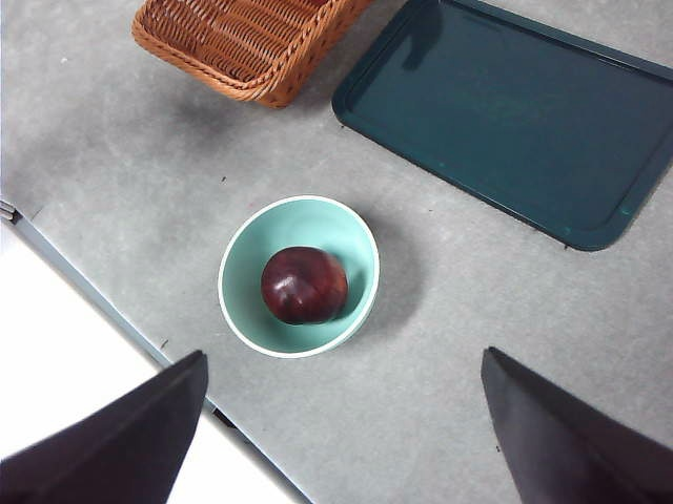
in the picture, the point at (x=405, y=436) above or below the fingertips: below
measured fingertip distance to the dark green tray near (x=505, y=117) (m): 0.329
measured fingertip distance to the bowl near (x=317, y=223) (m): 0.259
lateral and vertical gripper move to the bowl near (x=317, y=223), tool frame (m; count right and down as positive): [-0.023, 0.044]
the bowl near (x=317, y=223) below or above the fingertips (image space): above
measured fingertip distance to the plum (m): 0.206
